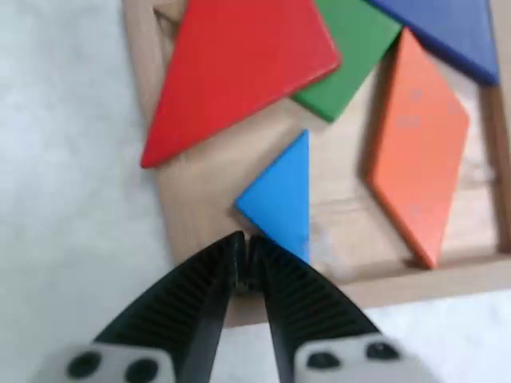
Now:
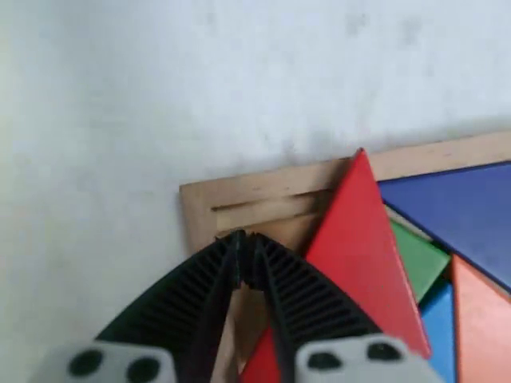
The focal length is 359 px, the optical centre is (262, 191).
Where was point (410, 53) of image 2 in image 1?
out of view
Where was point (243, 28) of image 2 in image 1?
out of view
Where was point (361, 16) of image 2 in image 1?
out of view
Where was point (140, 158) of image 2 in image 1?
out of view
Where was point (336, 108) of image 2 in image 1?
out of view
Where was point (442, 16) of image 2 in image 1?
out of view
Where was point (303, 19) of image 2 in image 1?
out of view
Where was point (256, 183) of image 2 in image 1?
out of view
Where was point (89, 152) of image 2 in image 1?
out of view
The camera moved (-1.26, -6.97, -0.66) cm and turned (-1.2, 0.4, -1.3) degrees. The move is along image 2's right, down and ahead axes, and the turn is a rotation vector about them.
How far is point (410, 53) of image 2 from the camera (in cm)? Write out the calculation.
Same point in image 1: out of view, so can't triangulate
Estimated depth ≈ 12.4 cm
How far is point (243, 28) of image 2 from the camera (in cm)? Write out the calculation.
Same point in image 1: out of view, so can't triangulate
Estimated depth ≈ 12.9 cm
